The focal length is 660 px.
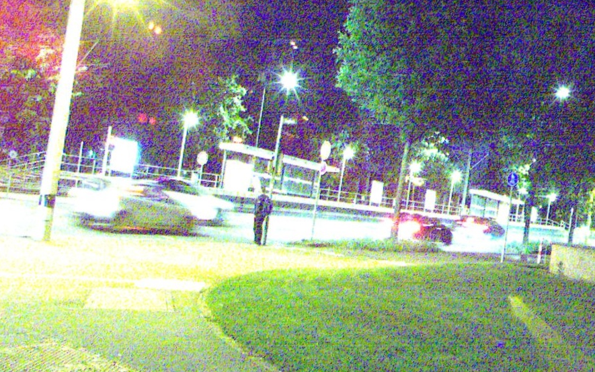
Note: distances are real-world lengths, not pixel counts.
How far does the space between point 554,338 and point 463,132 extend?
19.5 meters

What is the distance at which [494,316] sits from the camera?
6.37 metres

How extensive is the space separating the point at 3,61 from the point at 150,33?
30.3m

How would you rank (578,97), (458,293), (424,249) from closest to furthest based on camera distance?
(458,293) → (424,249) → (578,97)

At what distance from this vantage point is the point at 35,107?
166 ft

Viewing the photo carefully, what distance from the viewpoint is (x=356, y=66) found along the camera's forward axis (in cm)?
2449

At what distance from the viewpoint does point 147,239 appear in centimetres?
1776

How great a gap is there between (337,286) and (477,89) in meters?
16.1

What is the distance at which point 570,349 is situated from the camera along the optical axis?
17.9 feet

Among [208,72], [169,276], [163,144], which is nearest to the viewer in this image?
[169,276]

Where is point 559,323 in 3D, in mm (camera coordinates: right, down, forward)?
(2511, 1266, 6079)

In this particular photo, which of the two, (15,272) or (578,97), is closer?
(15,272)

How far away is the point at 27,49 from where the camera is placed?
48.1m

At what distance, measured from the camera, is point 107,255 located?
12.6 m

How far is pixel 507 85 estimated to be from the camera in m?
25.1

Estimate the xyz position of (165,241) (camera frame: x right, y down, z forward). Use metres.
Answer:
(-3.36, 1.40, 17.75)

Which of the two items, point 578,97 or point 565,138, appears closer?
point 578,97

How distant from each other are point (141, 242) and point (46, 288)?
26.7ft

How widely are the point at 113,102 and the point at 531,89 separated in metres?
49.0

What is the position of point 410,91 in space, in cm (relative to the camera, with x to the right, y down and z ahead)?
(399, -318, 2313)

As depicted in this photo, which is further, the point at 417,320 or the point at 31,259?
the point at 31,259

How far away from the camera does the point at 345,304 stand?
747 cm

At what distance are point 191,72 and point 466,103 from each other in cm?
3806
